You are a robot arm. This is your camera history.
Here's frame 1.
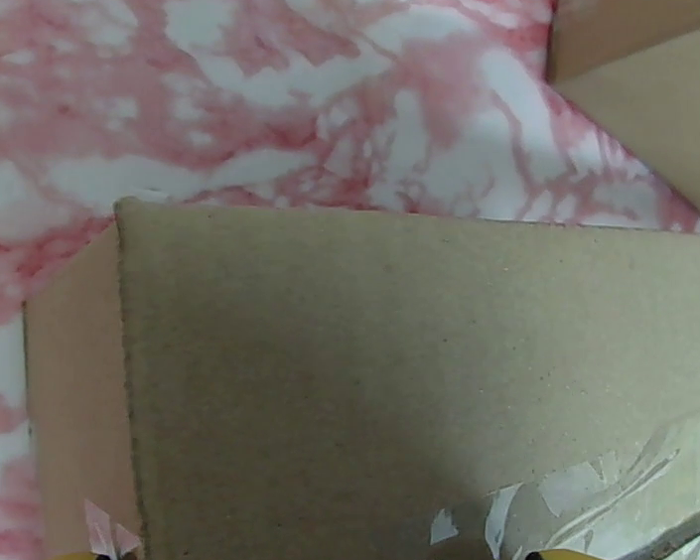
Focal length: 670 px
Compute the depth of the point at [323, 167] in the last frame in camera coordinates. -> ~0.278 m.
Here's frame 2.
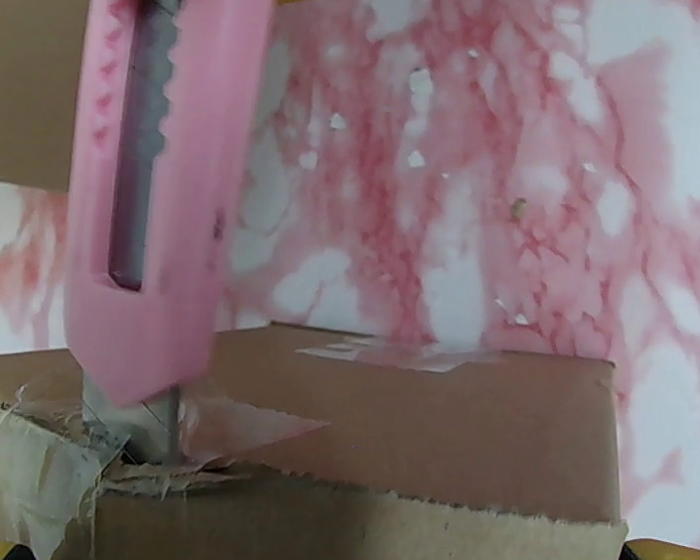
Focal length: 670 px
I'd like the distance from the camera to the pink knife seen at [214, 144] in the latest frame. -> ~0.073 m.
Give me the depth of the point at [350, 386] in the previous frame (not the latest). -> ~0.085 m.
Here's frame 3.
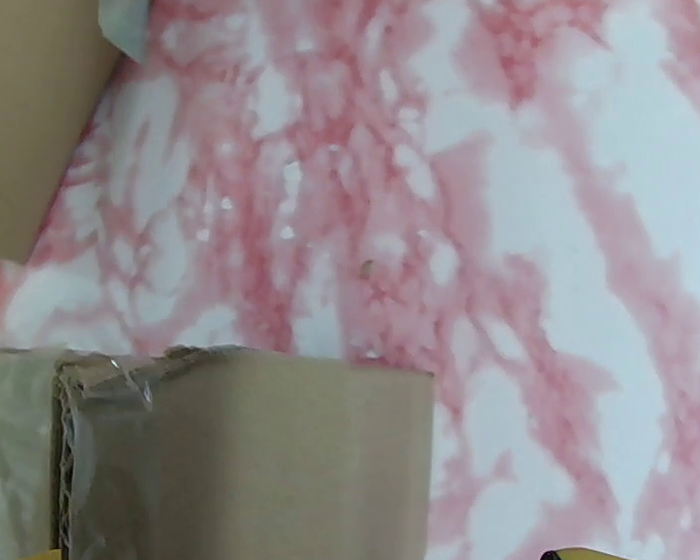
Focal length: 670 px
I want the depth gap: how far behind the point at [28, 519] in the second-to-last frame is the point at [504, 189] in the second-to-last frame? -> ~0.141 m.
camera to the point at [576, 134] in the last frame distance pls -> ~0.286 m.
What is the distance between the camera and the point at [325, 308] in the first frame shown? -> ~0.085 m.
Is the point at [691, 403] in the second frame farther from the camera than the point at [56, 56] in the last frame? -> No.
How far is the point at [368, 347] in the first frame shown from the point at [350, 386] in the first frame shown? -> ~0.006 m.
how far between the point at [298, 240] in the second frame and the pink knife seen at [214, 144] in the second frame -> ~0.195 m.
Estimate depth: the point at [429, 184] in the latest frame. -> ~0.302 m.
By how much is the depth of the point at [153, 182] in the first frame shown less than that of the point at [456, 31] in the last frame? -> 0.071 m.
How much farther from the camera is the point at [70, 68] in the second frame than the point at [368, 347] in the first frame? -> 0.173 m.
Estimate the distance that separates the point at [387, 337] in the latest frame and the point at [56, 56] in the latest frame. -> ~0.223 m.
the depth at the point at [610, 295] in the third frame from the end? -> ~0.115 m.
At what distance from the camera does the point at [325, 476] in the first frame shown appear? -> ~0.081 m.
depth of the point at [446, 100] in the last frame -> ~0.306 m.
